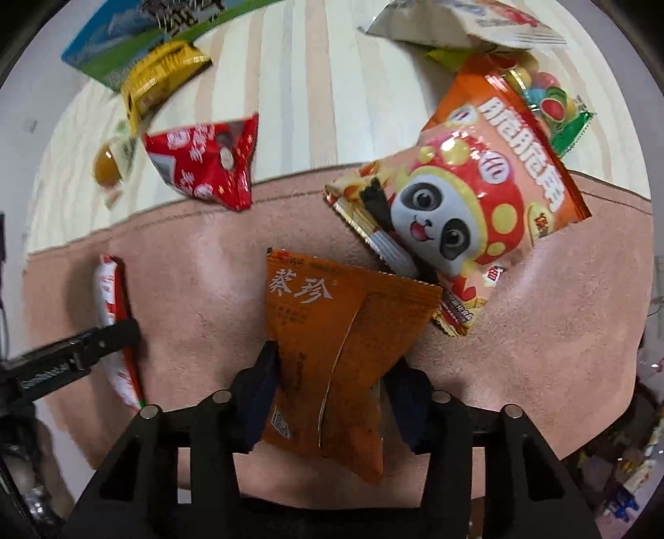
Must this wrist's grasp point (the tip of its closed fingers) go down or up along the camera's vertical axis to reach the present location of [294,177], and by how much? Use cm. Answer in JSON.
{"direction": "up", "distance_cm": 8.5}

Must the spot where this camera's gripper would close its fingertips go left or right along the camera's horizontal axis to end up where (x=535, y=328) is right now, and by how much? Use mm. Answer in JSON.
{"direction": "right", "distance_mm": 99}

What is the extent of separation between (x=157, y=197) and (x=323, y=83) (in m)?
0.12

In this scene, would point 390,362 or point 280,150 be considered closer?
point 390,362

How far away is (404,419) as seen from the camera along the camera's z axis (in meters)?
0.08

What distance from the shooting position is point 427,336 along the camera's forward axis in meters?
0.11

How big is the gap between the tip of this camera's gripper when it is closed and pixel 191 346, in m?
0.08

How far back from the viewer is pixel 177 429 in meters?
0.06

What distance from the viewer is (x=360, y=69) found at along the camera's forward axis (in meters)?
0.10

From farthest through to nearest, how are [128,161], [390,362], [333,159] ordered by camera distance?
[128,161]
[333,159]
[390,362]

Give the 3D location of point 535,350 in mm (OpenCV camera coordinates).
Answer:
(103, 35, 94)

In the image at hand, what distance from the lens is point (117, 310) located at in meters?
0.14

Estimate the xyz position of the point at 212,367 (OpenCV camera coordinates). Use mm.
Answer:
(-69, 50, 132)

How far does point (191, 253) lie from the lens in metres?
0.13

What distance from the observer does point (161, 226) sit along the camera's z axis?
0.13 m

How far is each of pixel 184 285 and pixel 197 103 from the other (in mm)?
115

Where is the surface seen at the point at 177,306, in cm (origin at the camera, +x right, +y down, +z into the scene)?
(-9.1, 1.5, 13.3)

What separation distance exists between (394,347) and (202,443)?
6.9 cm

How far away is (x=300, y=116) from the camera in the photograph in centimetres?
10.8

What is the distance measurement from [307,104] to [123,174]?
0.485ft

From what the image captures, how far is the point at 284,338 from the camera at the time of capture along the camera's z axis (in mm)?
104

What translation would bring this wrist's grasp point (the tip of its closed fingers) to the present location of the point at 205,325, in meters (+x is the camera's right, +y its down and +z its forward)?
(-0.071, -0.012, 0.001)

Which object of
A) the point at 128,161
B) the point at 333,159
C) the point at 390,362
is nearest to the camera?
the point at 390,362

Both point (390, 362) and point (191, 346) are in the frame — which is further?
point (191, 346)

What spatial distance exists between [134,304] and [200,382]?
0.244 ft
